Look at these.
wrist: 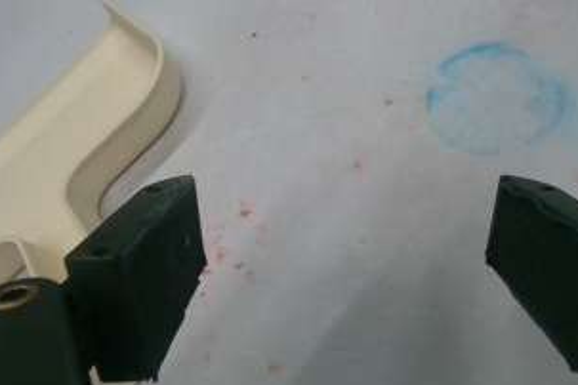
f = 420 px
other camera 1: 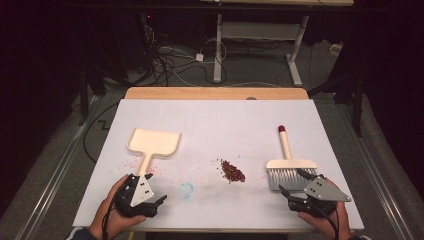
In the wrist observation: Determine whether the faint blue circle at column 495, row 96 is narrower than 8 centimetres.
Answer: yes
